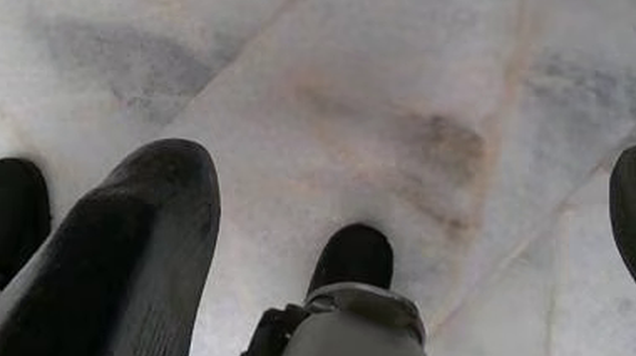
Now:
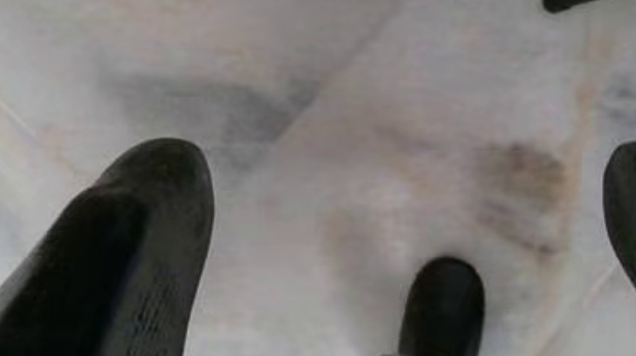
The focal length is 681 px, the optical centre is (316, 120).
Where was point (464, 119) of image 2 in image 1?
[387, 86]
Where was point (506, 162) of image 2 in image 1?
[425, 133]
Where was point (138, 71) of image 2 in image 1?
[65, 15]
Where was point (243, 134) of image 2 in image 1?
[165, 86]
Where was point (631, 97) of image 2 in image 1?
[559, 75]
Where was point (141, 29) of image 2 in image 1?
out of view
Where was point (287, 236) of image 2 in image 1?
hidden
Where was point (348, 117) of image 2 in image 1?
[271, 76]
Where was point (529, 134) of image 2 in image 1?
[452, 106]
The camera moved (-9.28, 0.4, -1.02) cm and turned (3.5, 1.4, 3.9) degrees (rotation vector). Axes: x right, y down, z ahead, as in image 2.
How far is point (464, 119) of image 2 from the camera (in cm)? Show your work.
Same point in image 1: (387, 86)
Lens distortion: small
With the camera's turn undone = (387, 86) rotated by (-3.5, -1.4, -3.9) degrees = (369, 123)
Parallax in x = 369 − 464 = -95 px
Pixels from centre = 369 − 316 = 53 px
Depth = (focal length × move right − pixels from centre × move ahead) / parallax = (681 × (-9.28) − 53 × (-1.02)) / (-95) = (-6319.68 − (-54.06)) / (-95) = -6265.62 / (-95) = 66.0 cm
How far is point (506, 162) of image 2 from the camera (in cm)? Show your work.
Same point in image 1: (425, 133)
Lens distortion: small
With the camera's turn undone = (425, 133) rotated by (-3.5, -1.4, -3.9) degrees = (410, 168)
Parallax in x = 410 − 506 = -96 px
Pixels from centre = 410 − 316 = 94 px
Depth = (focal length × move right − pixels from centre × move ahead) / parallax = (681 × (-9.28) − 94 × (-1.02)) / (-96) = (-6319.68 − (-95.88)) / (-96) = -6223.8 / (-96) = 64.8 cm
